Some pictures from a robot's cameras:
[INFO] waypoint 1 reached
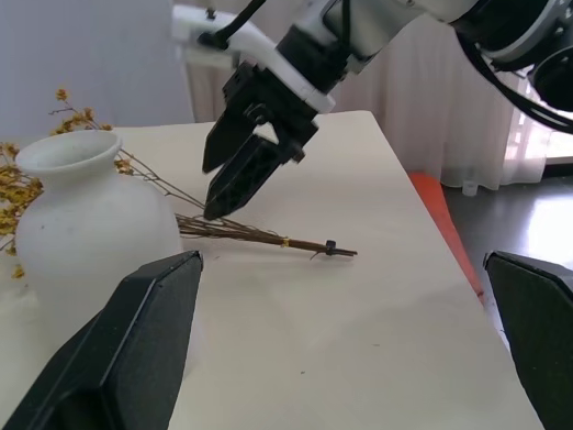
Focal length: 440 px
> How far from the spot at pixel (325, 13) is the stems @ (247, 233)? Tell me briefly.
Around 18 cm.
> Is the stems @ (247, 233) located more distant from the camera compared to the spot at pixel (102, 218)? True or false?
true
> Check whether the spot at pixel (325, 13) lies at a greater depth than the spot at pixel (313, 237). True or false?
false
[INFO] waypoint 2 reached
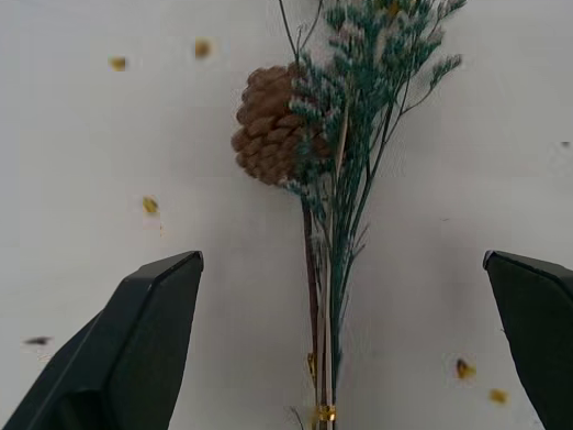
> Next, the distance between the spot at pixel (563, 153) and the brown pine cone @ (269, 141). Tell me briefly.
roughly 11 cm
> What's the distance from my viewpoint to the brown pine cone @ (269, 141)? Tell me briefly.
Approximately 15 cm.
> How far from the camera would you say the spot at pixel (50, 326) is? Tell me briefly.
Approximately 15 cm.
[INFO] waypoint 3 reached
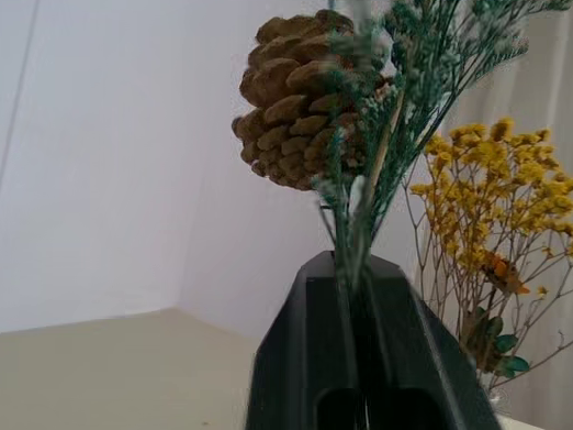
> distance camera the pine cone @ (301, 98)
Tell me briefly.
10 cm.
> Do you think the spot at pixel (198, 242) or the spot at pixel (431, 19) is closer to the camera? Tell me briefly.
The spot at pixel (431, 19) sits closer.
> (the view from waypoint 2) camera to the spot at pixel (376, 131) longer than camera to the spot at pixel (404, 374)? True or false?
true
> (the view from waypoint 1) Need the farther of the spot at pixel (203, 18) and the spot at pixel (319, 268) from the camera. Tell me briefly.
The spot at pixel (319, 268) is the farther one.
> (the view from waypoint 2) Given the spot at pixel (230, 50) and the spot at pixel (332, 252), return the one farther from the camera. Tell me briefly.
The spot at pixel (230, 50) is the farther one.
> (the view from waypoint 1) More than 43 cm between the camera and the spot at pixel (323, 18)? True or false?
false
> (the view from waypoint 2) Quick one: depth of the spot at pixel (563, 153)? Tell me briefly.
Estimated at 16 cm.
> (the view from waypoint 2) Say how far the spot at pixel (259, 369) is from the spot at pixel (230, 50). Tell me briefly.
Just about 12 cm.
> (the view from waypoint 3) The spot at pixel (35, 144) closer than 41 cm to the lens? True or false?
false
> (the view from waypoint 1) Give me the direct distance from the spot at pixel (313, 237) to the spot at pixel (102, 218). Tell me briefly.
Somewhere around 20 cm.
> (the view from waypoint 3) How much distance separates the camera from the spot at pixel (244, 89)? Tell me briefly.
Around 13 cm.
